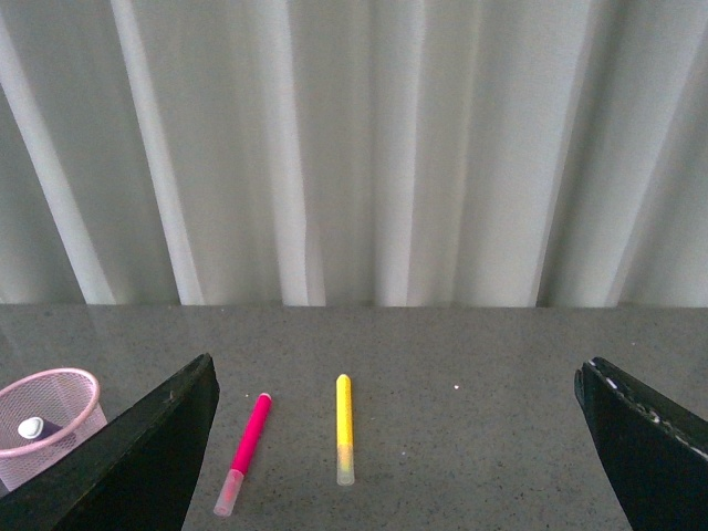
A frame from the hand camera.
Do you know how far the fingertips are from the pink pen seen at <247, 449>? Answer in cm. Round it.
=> I'd put it at 36 cm.
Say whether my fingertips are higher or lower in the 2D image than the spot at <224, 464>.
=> In the 2D image, the fingertips appear higher than the spot at <224, 464>.
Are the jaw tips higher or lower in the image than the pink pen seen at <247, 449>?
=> The jaw tips are higher in the image.
